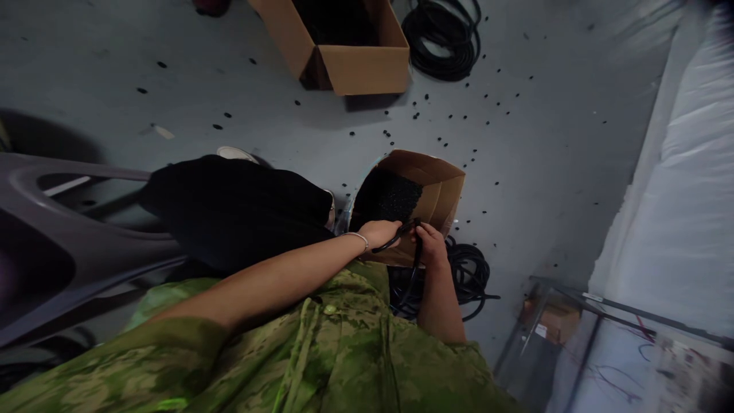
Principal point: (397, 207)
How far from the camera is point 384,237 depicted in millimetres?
351

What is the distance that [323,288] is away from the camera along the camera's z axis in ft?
0.869

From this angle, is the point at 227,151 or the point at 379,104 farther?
the point at 379,104

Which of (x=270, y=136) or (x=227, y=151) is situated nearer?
(x=227, y=151)

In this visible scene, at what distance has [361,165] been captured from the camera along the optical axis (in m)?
0.814

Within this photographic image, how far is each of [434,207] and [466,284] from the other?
690mm

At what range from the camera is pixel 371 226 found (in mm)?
377

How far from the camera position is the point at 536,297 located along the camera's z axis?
1252 millimetres

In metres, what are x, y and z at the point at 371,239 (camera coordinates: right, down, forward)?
(-0.047, 0.079, 0.334)

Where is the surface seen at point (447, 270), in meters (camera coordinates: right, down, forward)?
(0.107, 0.182, 0.390)

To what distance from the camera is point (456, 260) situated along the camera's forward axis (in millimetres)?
918

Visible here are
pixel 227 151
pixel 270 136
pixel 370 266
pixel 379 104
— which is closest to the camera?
pixel 370 266

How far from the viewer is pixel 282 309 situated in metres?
0.190

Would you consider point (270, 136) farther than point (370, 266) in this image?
Yes

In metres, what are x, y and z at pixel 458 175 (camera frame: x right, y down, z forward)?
(0.197, -0.133, 0.587)

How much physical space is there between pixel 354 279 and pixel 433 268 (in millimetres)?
176

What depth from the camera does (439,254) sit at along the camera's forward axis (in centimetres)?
39.8

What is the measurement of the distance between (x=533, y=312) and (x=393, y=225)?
55.53 inches

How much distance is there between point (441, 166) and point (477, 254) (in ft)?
2.433

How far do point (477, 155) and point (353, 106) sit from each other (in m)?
0.728

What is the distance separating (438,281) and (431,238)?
116 mm

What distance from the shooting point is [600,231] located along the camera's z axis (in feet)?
5.407

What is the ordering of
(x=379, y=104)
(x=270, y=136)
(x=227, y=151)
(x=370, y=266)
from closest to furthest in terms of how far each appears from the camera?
(x=370, y=266) < (x=227, y=151) < (x=270, y=136) < (x=379, y=104)
